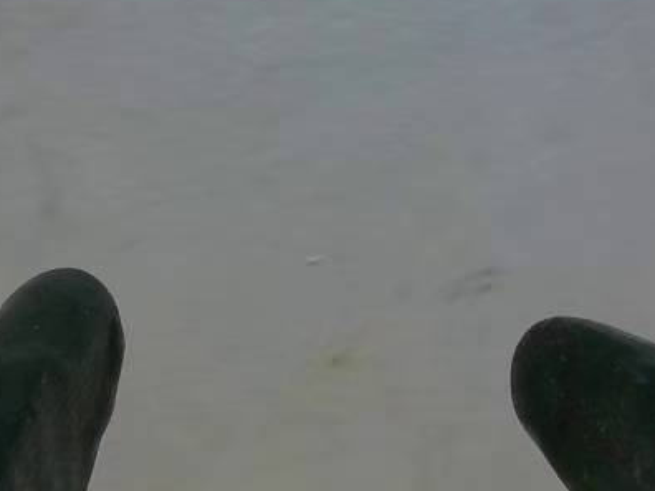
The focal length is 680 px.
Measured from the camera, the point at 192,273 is 26.5 cm away.
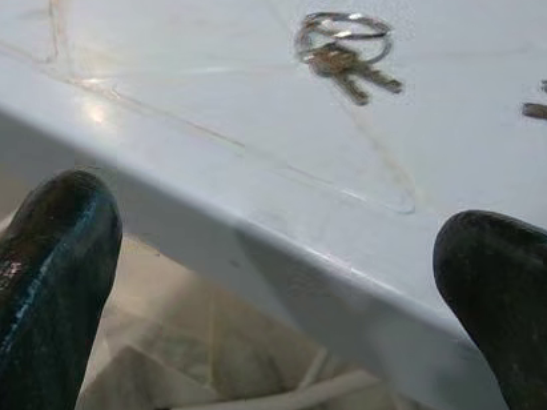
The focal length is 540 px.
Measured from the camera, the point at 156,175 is 19.0 cm away.
